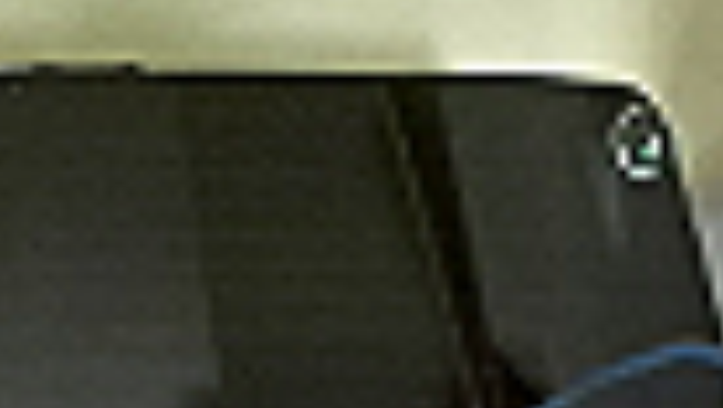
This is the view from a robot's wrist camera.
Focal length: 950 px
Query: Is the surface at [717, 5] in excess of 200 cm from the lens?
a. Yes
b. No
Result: b.
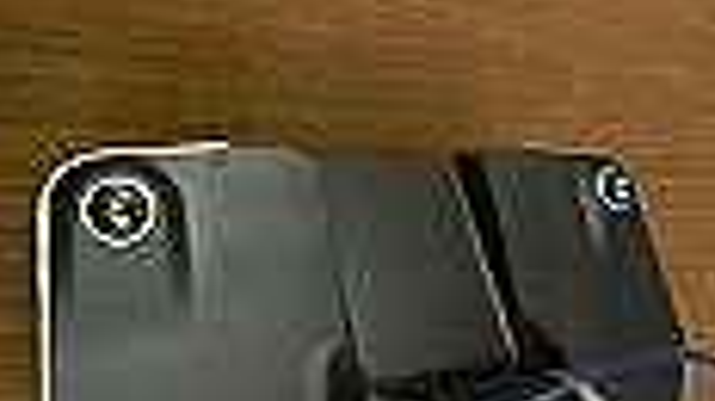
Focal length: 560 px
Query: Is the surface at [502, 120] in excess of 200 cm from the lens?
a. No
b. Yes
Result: a.
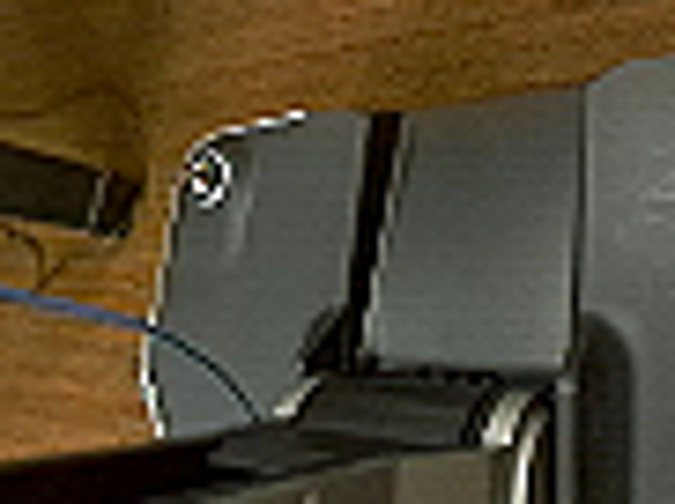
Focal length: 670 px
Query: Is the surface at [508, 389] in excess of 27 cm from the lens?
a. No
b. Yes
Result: b.
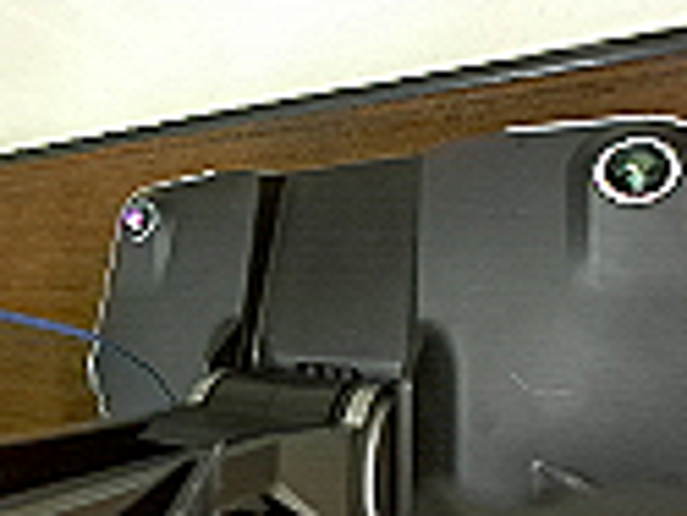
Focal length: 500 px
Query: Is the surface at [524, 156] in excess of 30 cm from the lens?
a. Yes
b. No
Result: a.
